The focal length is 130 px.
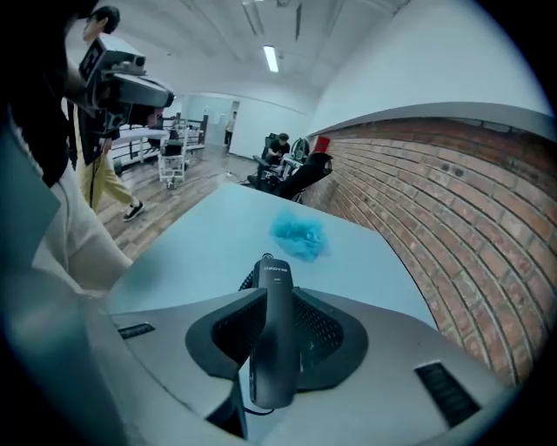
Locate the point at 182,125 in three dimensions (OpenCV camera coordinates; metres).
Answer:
(-2.446, -2.486, 2.411)

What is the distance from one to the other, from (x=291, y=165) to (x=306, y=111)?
3.067 meters

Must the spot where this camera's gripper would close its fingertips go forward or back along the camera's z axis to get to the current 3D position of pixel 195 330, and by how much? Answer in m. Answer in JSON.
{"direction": "back", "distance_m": 0.060}

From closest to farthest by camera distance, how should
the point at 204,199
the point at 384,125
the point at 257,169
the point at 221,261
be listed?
the point at 221,261 < the point at 204,199 < the point at 384,125 < the point at 257,169

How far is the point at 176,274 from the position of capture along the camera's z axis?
0.558 ft

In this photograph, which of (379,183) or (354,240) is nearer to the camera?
(354,240)

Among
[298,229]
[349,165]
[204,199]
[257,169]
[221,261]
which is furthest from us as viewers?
[257,169]

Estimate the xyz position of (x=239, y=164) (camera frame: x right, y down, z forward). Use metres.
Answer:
(-1.116, -1.678, 3.472)

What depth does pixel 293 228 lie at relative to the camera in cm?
31.1

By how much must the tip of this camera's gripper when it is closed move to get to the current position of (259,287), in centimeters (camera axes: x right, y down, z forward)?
(-1.5, 2.0, 3.4)

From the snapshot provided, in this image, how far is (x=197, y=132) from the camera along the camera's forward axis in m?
3.243

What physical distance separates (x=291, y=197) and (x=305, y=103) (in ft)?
12.290

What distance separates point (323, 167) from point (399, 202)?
708mm

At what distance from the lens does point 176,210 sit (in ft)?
4.177

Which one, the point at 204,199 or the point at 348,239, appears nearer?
the point at 204,199

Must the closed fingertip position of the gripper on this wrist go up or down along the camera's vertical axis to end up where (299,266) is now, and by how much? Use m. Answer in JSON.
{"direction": "down", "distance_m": 0.038}

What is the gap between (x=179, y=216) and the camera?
122.3 centimetres

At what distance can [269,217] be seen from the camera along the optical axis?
0.387 metres

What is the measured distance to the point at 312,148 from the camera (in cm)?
196.5

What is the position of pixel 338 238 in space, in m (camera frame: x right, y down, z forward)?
(0.200, 0.050, 0.415)

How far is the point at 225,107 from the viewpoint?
350.6 cm

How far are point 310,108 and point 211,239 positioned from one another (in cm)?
458.8

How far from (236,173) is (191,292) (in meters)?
2.985

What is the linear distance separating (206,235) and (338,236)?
0.394 metres

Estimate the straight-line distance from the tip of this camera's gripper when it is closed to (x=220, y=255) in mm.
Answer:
161

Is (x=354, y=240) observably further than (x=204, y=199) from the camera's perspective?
Yes

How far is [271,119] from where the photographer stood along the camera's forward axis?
134.62 inches
